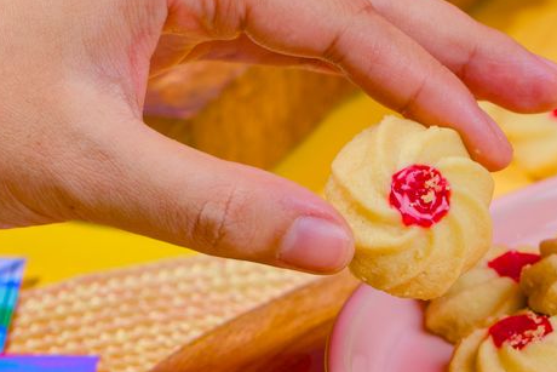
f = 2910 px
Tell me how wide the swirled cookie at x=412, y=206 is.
4.0 cm
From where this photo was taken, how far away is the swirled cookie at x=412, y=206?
64.0 cm
